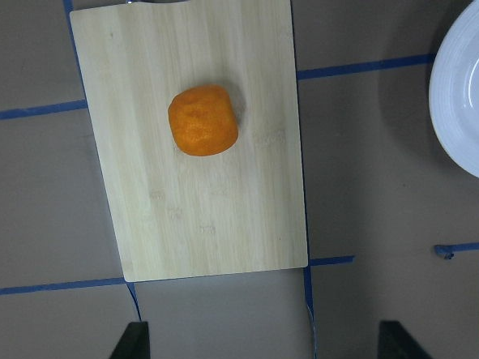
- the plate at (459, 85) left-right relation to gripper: right
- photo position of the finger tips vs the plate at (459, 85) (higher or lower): lower
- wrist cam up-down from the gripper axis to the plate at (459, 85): 149 millimeters up
